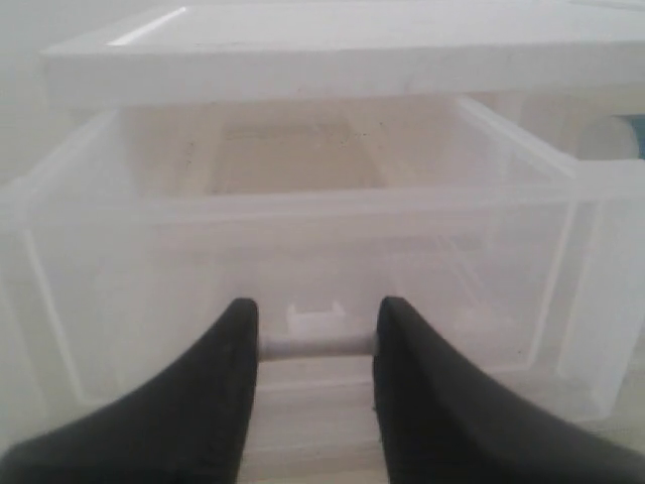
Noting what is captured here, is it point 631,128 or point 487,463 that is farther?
point 631,128

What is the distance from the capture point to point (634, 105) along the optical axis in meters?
0.225

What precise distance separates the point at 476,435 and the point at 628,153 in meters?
0.221

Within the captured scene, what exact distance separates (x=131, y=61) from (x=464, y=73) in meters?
0.119

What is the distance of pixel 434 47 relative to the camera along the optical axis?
0.180m

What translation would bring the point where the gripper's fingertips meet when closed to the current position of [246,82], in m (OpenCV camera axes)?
(-0.028, -0.080, 0.056)

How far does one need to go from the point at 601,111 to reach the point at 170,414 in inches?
9.09

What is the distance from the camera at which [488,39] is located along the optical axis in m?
0.188

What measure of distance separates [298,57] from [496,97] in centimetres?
8.3

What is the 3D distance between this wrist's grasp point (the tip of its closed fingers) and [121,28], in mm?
207

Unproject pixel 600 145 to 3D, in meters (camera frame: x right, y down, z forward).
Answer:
(0.132, -0.035, 0.237)

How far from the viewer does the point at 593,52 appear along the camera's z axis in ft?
0.622

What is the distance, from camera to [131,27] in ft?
0.834

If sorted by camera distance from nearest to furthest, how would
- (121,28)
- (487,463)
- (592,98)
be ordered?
(487,463), (592,98), (121,28)

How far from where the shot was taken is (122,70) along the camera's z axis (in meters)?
0.171

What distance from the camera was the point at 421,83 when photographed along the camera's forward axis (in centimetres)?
18.5

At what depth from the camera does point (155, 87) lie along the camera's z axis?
0.571 feet

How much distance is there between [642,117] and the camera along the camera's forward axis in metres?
0.231

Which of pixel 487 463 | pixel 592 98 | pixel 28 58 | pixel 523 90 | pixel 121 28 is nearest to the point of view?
pixel 487 463

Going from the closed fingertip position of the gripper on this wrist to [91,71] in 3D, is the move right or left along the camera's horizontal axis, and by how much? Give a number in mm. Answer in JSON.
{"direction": "left", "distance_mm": 80}

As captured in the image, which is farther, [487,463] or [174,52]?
[174,52]

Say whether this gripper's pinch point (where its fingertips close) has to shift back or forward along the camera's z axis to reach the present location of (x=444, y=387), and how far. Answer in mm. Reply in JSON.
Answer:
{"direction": "back", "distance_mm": 40}

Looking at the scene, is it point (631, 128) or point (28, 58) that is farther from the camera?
point (28, 58)

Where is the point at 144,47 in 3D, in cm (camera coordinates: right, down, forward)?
(-6.2, -6.1, 17.7)

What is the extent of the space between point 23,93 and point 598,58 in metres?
0.406

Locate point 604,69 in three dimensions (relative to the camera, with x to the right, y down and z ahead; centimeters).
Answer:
(10.9, -5.8, 19.3)
